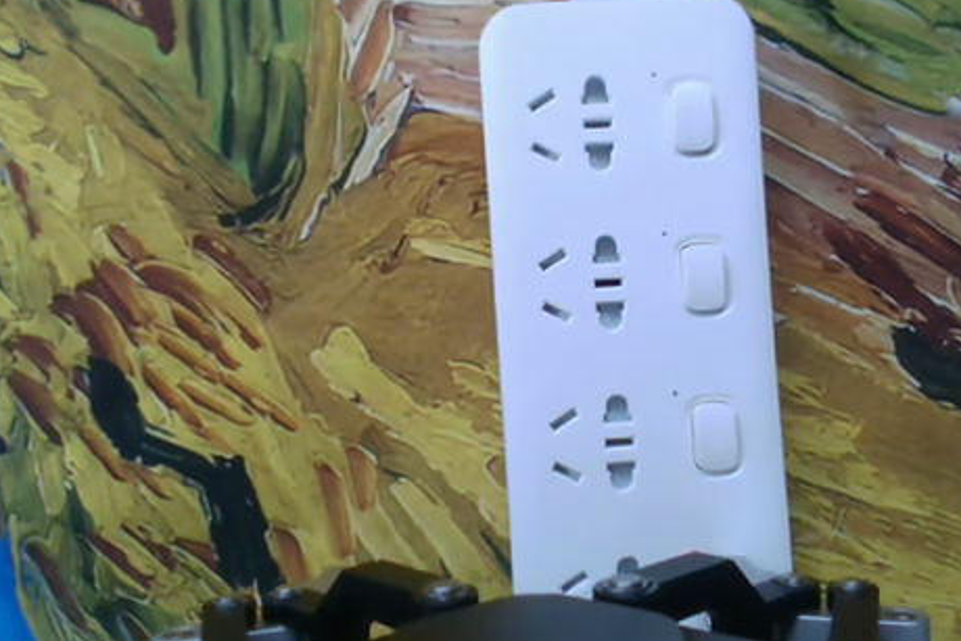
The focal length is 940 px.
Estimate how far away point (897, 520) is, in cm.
27.5
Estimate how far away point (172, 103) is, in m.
0.271
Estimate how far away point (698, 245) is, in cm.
24.7
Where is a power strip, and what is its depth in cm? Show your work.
Position in the image: (617, 74)
Edge pixels: (495, 302), (768, 283)
Size in the image = √((768 - 495)² + (302 - 283)²) = 274 px
Actual size ≈ 7.2 cm
Depth = focal length · actual size / size in the image = 940 · 7.2 / 274 = 24.7 cm
